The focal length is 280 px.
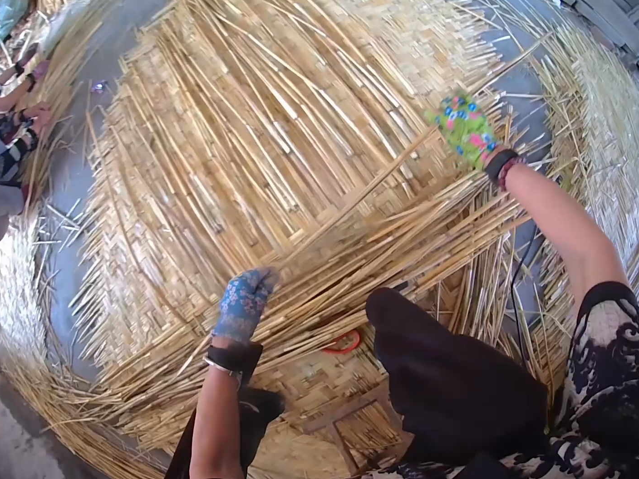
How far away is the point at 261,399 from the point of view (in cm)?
59.1

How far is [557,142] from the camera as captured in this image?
1.874ft

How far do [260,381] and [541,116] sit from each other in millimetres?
1110

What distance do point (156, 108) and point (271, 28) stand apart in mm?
395

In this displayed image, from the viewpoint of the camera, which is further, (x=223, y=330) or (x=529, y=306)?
(x=529, y=306)

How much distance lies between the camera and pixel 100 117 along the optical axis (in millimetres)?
625

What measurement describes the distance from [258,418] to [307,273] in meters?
0.37

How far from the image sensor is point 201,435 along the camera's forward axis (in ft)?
0.90

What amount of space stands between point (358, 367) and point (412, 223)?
14.47 inches

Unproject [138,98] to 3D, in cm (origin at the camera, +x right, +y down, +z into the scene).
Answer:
(-53.4, -40.5, 60.8)

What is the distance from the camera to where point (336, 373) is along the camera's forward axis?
0.63m

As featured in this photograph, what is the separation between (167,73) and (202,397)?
81.3 cm

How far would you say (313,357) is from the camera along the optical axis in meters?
0.63

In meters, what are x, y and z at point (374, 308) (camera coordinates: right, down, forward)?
(0.095, 0.122, 0.472)

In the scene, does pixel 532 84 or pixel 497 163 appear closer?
pixel 497 163

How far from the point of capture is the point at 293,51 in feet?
1.97

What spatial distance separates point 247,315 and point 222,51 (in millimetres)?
682

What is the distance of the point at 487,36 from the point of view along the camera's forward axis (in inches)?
22.90

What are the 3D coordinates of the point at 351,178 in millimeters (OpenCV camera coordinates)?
(70, -134, 602)

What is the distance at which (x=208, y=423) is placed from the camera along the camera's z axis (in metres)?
0.28
